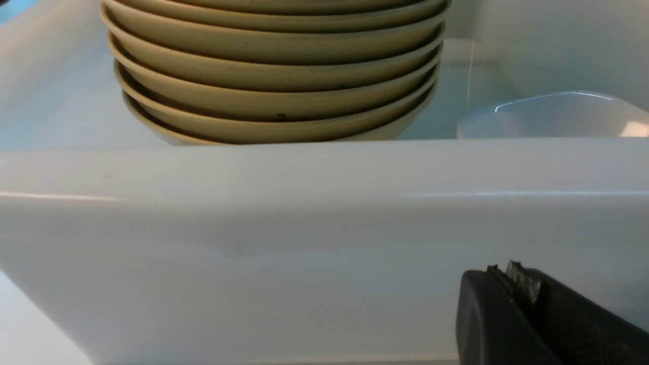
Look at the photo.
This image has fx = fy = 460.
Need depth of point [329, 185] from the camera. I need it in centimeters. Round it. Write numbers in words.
Thirteen centimetres.
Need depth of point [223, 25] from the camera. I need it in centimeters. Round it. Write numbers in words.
Twenty-one centimetres.
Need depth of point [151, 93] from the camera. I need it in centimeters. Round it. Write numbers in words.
Twenty-six centimetres.
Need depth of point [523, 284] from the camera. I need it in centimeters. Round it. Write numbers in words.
Ten centimetres.
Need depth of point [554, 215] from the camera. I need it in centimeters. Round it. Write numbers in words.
Thirteen centimetres.
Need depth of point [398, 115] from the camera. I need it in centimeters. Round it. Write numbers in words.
Twenty-seven centimetres.
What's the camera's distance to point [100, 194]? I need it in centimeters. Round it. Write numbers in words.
Thirteen centimetres.
